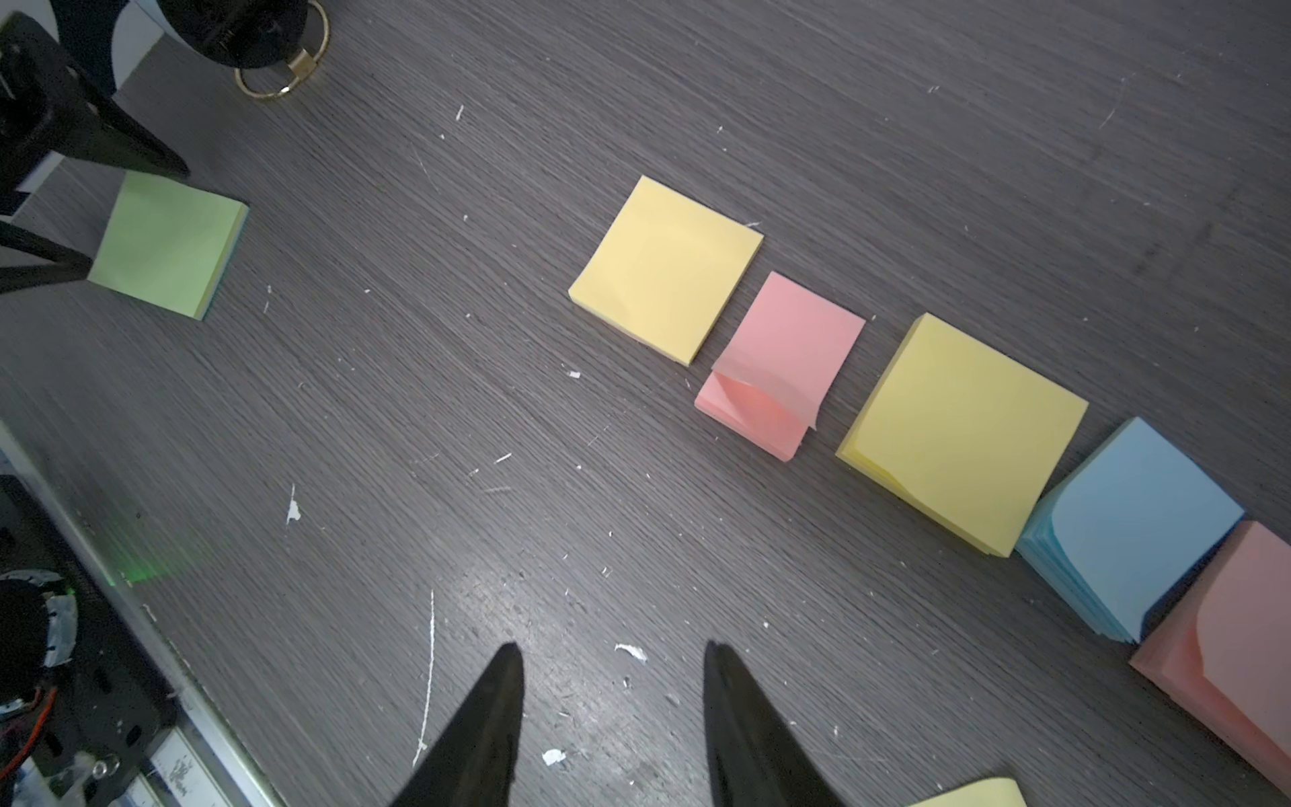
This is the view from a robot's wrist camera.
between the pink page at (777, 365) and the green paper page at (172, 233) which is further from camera the green paper page
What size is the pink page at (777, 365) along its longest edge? approx. 3.1 in
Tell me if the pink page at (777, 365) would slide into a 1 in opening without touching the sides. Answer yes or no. no
